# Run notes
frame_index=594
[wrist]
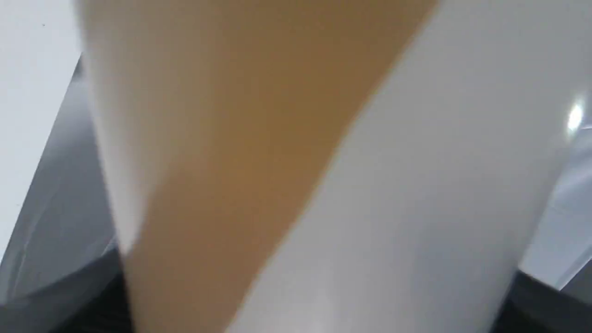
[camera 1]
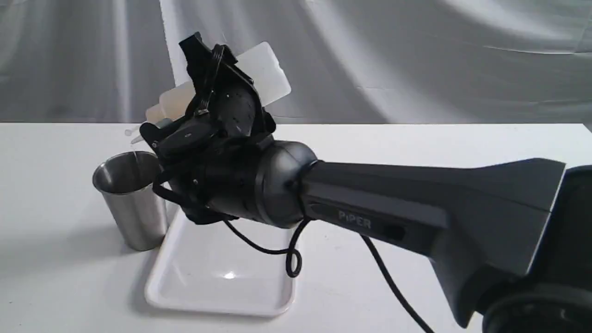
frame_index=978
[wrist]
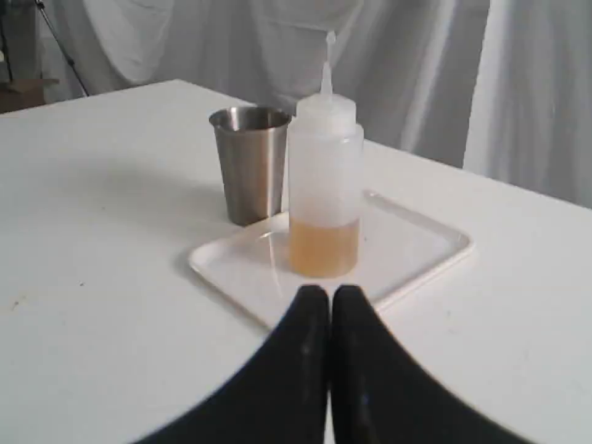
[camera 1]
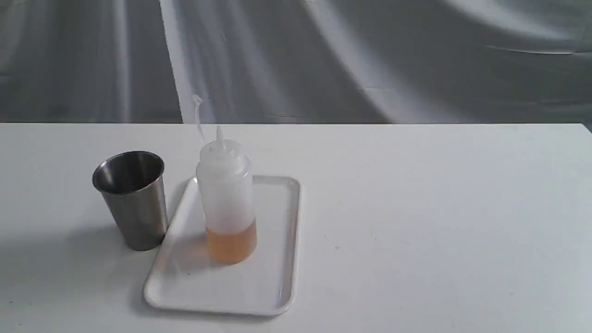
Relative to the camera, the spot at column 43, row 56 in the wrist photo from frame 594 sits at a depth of 0.357 m.
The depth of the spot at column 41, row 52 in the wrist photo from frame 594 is 0.350 m.
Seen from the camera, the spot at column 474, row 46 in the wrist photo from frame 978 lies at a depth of 1.212 m.
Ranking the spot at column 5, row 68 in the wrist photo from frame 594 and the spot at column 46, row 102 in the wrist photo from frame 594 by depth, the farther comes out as the spot at column 46, row 102 in the wrist photo from frame 594.
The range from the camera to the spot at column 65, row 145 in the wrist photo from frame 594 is 0.487 m.
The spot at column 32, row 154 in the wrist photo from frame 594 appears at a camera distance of 0.432 m.
